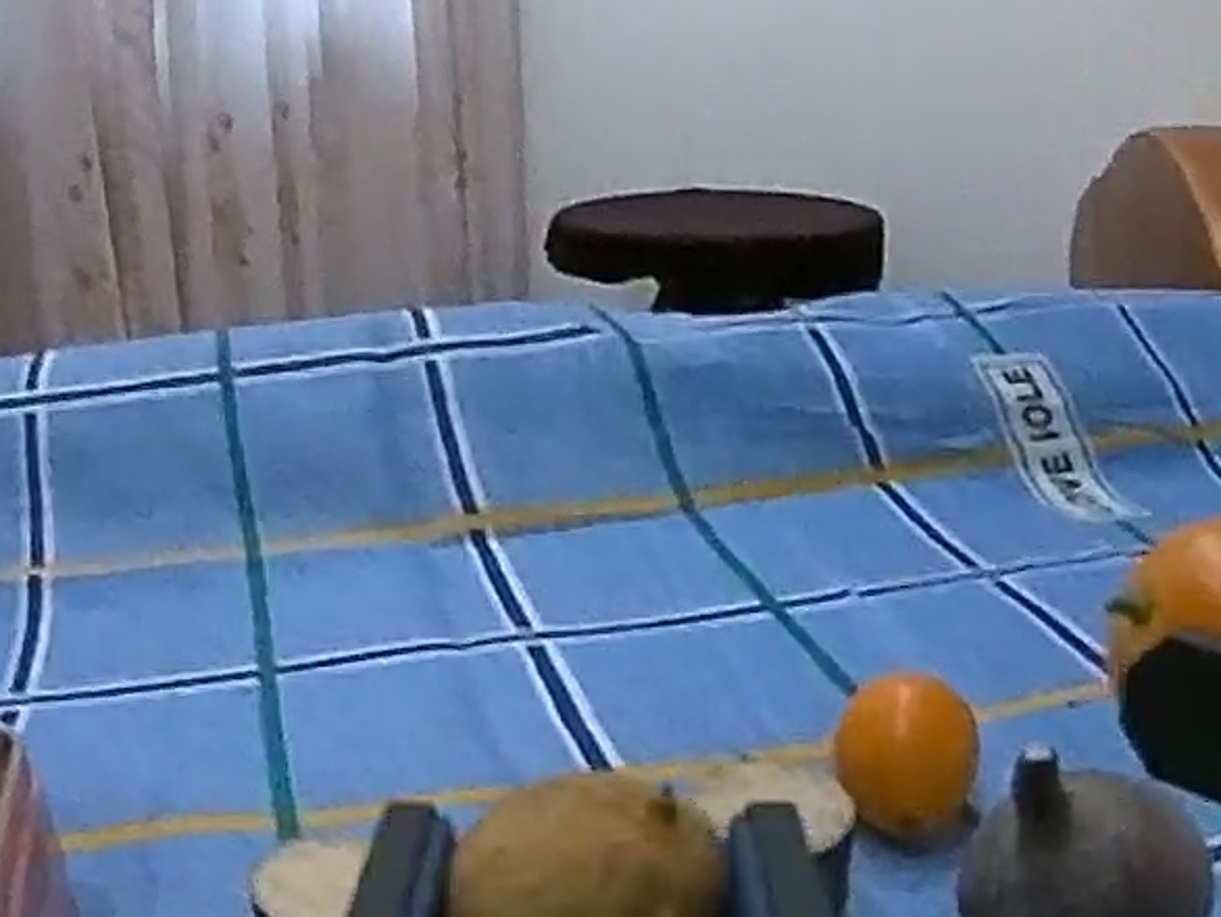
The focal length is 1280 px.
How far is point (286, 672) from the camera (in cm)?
36.4
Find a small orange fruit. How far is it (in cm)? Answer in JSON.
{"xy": [909, 747], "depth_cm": 28.1}
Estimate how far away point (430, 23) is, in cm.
219.6
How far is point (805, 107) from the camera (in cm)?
252.3
